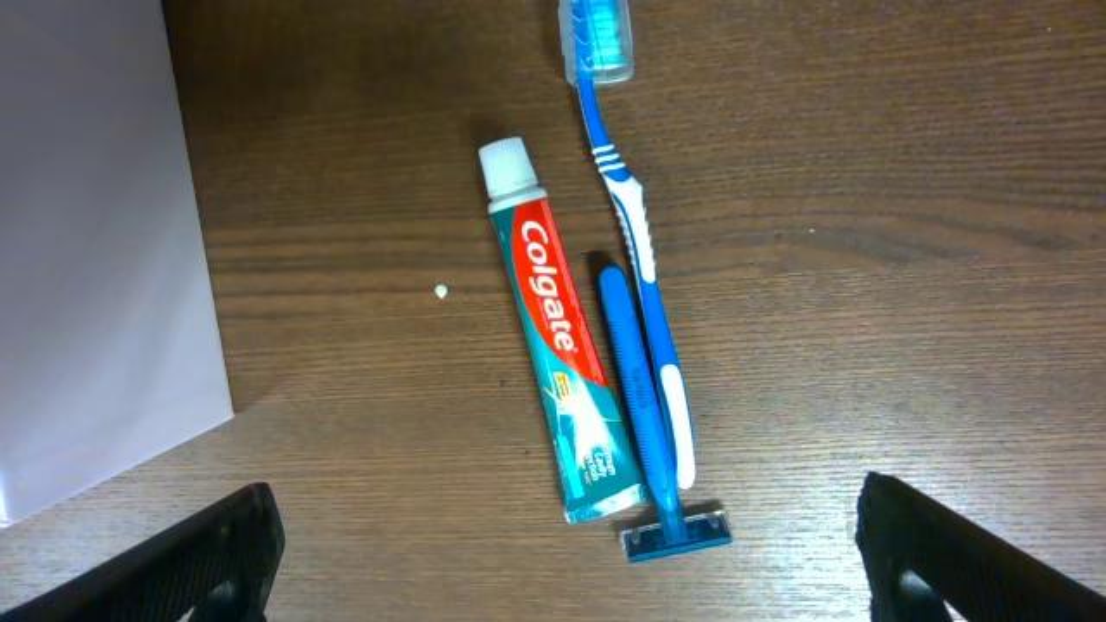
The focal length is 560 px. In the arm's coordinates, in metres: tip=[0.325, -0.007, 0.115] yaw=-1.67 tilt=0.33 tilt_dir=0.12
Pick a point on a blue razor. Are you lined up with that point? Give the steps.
Blue razor: pixel (681, 534)
Where the gripper would land: (572, 375)
Gap right in the picture: about 0.042 m
Gap up in the picture: about -0.064 m
Picture right, in the arm's axes = (cos(yaw), sin(yaw)) = (cos(-1.67), sin(-1.67)) = (-0.099, -0.995)
Picture up, in the arm's axes = (-sin(yaw), cos(yaw)) = (0.995, -0.099)
Move = gap right * picture right + gap up * picture up = 0.042 * (-0.099, -0.995) + (-0.064) * (0.995, -0.099) = (-0.068, -0.035) m
Goal = tip + move = (0.325, -0.007) + (-0.068, -0.035) = (0.257, -0.042) m
Length of the move = sqrt((-0.068)^2 + (-0.035)^2) = 0.076 m
Lined up (within 0.02 m)? 0.076 >= 0.02, so no
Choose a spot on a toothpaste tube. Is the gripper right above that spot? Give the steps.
Toothpaste tube: pixel (600, 476)
Where the gripper would land: (572, 375)
Gap right in the picture: about 0.010 m
Gap up in the picture: about -0.039 m
Picture right, in the arm's axes = (cos(yaw), sin(yaw)) = (cos(-1.67), sin(-1.67)) = (-0.099, -0.995)
Picture up, in the arm's axes = (-sin(yaw), cos(yaw)) = (0.995, -0.099)
Move = gap right * picture right + gap up * picture up = 0.010 * (-0.099, -0.995) + (-0.039) * (0.995, -0.099) = (-0.040, -0.006) m
Goal = tip + move = (0.325, -0.007) + (-0.040, -0.006) = (0.285, -0.013) m
Length of the move = sqrt((-0.040)^2 + (-0.006)^2) = 0.040 m
Lined up (within 0.02 m)? 0.040 >= 0.02, so no
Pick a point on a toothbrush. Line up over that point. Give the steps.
Toothbrush: pixel (597, 31)
Where the gripper would land: (572, 375)
Gap right in the picture: about 0.006 m
Gap up in the picture: about 0.119 m
Picture right, in the arm's axes = (cos(yaw), sin(yaw)) = (cos(-1.67), sin(-1.67)) = (-0.099, -0.995)
Picture up, in the arm's axes = (-sin(yaw), cos(yaw)) = (0.995, -0.099)
Move = gap right * picture right + gap up * picture up = 0.006 * (-0.099, -0.995) + 0.119 * (0.995, -0.099) = (0.118, -0.018) m
Goal = tip + move = (0.325, -0.007) + (0.118, -0.018) = (0.443, -0.025) m
Length of the move = sqrt(0.118^2 + (-0.018)^2) = 0.119 m
Lined up already (within 0.02 m)? 0.119 >= 0.02, so no
